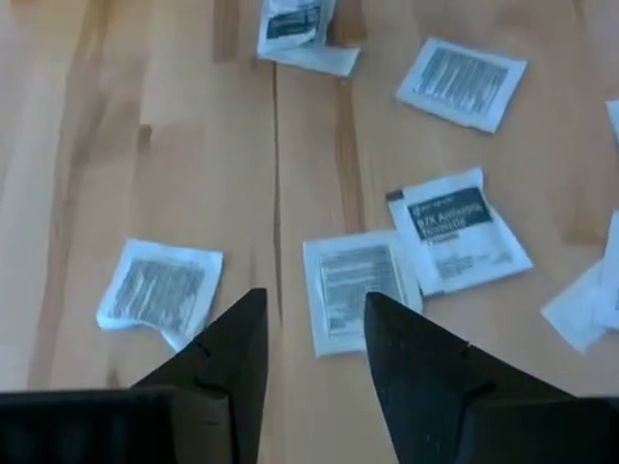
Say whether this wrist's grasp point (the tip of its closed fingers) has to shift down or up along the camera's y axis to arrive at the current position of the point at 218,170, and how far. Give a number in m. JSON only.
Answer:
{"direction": "up", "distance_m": 0.055}

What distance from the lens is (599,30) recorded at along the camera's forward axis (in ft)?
0.788

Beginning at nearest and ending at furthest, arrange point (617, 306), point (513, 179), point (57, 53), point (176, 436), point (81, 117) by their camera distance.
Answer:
point (176, 436)
point (617, 306)
point (513, 179)
point (81, 117)
point (57, 53)

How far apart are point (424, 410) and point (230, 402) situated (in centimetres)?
3.4

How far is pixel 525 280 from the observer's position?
193 mm

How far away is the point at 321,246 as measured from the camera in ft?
0.686

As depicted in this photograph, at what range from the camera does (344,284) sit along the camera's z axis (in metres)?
0.199

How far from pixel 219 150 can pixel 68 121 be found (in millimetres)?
110

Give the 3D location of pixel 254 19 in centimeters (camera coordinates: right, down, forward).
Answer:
(-3.7, -14.1, 27.5)

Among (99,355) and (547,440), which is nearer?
(547,440)

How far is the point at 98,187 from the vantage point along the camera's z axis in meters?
0.238

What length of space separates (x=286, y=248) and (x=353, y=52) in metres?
0.130

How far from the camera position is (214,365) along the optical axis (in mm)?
66

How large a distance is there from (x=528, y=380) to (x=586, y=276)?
15.3cm

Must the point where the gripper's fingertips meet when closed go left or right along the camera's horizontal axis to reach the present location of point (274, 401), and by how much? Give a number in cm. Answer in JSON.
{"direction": "left", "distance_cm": 1.9}

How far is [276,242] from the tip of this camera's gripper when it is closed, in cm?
10.6

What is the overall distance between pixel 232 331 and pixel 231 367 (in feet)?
0.046

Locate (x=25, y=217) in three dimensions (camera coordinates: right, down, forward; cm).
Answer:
(-16.9, -0.9, 23.6)

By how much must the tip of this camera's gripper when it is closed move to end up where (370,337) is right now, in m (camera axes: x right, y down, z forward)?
(0.011, 0.005, -0.011)

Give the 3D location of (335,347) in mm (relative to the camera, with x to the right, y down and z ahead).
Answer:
(11, 52, 187)

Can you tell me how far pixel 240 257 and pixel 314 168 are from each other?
0.204 ft

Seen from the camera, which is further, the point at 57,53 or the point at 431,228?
the point at 57,53

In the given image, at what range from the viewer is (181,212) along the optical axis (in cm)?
22.6

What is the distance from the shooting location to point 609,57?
0.764ft

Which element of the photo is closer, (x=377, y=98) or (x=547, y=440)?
(x=547, y=440)

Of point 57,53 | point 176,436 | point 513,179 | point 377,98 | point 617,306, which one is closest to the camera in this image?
point 176,436

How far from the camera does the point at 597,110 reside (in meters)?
0.221
